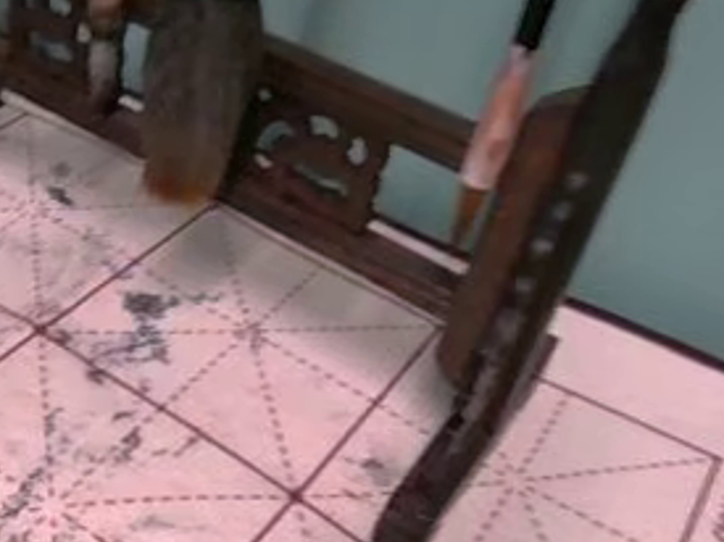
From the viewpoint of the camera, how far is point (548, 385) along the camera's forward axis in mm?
362

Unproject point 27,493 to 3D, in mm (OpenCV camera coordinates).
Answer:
(-94, 63, 281)

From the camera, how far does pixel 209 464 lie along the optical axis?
0.992 ft

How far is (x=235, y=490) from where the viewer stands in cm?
29.8

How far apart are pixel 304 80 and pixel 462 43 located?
0.115 metres

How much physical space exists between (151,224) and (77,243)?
0.099 feet

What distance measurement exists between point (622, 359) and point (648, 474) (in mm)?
54

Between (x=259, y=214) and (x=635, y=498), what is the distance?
145 mm

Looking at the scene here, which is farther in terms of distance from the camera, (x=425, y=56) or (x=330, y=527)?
(x=425, y=56)

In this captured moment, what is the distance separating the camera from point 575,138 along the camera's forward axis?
254 mm

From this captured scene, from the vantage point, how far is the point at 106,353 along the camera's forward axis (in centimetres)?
32.9

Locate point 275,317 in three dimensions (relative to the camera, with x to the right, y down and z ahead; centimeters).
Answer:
(-3.1, 1.6, 36.0)

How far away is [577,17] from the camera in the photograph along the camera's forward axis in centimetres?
36.7

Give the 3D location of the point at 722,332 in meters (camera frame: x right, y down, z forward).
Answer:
(0.127, 0.023, 0.390)

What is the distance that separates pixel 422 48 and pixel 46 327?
17.3 cm

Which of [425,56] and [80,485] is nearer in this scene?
[80,485]

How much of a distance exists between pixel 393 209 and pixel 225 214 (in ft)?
0.217

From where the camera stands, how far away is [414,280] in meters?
0.302

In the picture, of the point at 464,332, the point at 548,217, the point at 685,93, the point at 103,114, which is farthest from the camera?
the point at 685,93

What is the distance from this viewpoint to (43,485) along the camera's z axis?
11.14 inches

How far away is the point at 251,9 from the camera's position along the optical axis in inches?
10.58

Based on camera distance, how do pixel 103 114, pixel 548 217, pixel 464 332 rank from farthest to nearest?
1. pixel 103 114
2. pixel 464 332
3. pixel 548 217
